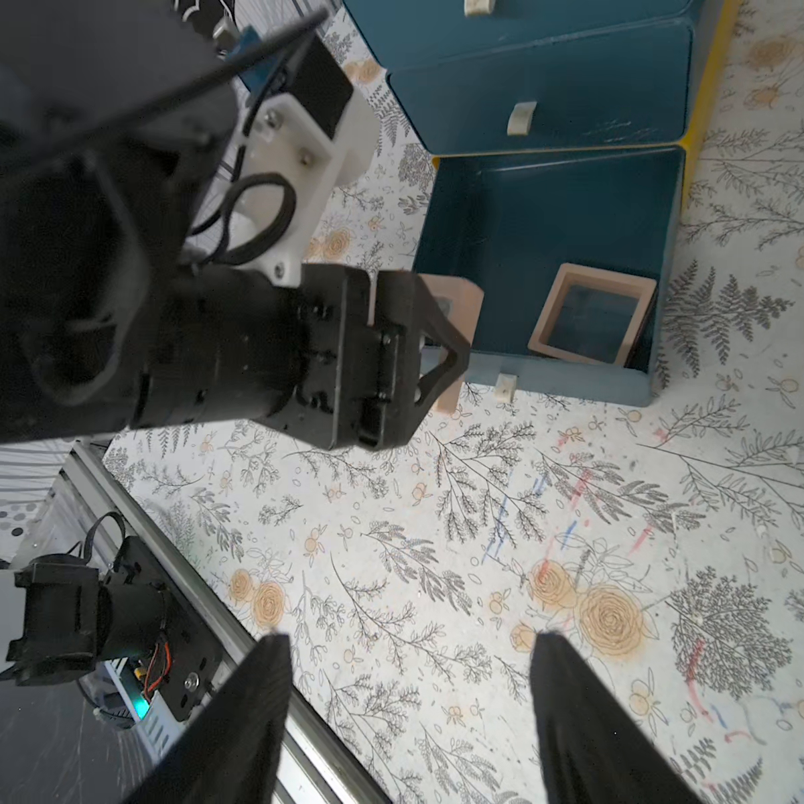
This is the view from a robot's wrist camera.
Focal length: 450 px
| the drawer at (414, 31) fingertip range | 30.8 cm |
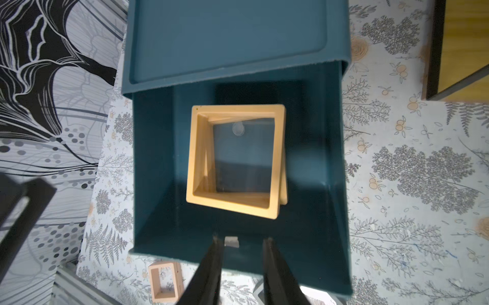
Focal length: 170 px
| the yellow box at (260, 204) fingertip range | 5.9 cm |
